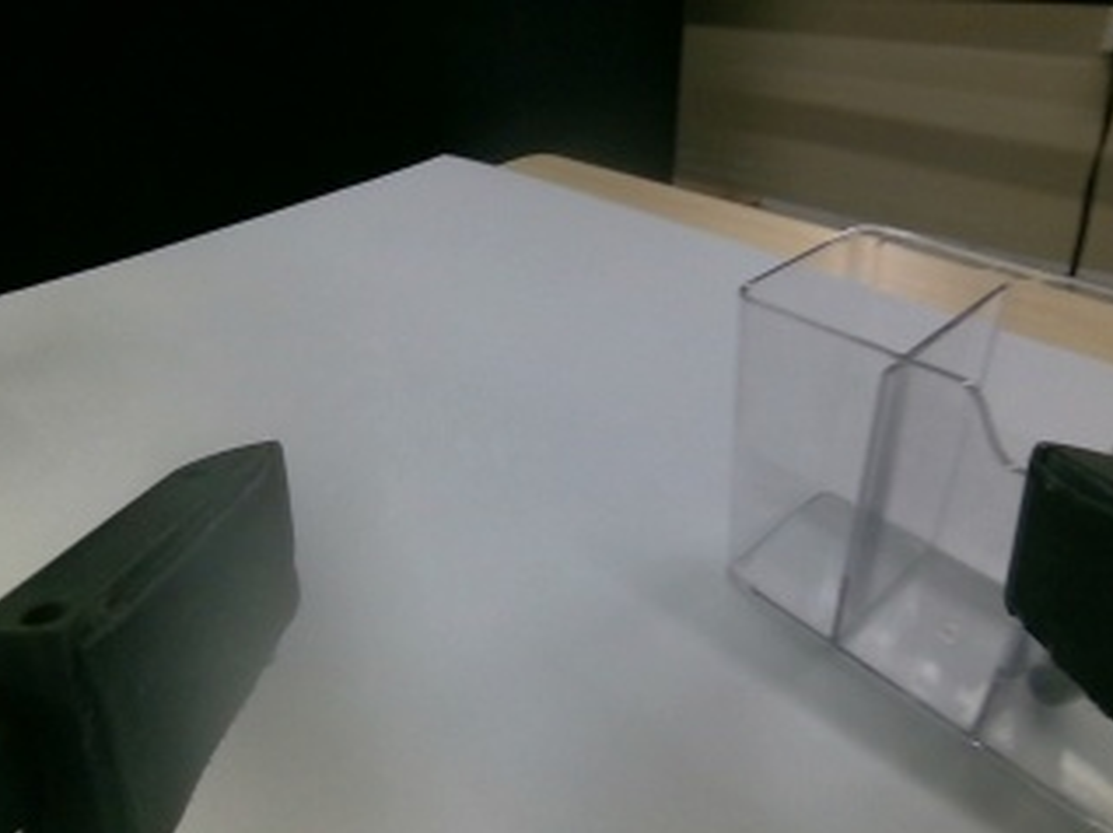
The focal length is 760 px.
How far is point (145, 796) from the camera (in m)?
0.064
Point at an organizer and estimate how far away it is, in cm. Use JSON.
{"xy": [911, 376], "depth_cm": 16.0}
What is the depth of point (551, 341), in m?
0.375
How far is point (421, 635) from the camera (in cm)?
23.4
